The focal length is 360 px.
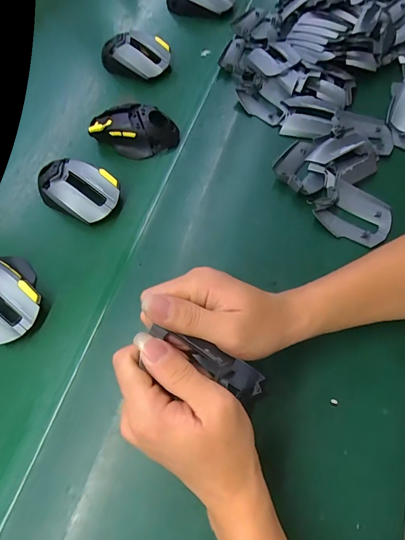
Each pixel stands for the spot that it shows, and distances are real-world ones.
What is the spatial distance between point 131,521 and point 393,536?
0.674 ft

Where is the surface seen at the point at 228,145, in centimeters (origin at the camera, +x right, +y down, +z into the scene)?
(3.2, -15.7, 45.4)

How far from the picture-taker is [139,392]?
0.212 m

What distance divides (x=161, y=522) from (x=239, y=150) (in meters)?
0.395

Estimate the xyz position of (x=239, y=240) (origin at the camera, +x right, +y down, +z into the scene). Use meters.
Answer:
(0.042, -0.034, 0.405)

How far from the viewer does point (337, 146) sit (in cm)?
41.0

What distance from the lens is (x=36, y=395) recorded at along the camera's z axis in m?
0.351

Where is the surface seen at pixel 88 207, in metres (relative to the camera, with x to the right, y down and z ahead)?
(-0.128, -0.070, 0.405)

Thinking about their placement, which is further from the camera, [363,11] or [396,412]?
[363,11]

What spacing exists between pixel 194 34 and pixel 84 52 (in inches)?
40.13

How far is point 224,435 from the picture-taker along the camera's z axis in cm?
20.9

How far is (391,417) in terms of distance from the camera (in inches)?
12.55

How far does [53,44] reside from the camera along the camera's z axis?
135.1 cm

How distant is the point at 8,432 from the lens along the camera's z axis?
0.337 m

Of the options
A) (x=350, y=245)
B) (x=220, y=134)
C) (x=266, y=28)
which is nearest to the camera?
(x=350, y=245)

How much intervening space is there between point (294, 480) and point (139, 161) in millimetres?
389

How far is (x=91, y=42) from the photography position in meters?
1.328

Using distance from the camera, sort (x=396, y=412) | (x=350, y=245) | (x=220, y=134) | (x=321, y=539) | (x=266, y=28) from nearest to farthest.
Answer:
(x=321, y=539) → (x=396, y=412) → (x=350, y=245) → (x=220, y=134) → (x=266, y=28)

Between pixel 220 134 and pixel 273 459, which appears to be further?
pixel 220 134

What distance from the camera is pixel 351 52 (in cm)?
47.3

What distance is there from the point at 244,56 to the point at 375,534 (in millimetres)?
557

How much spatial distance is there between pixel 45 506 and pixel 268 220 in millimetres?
342
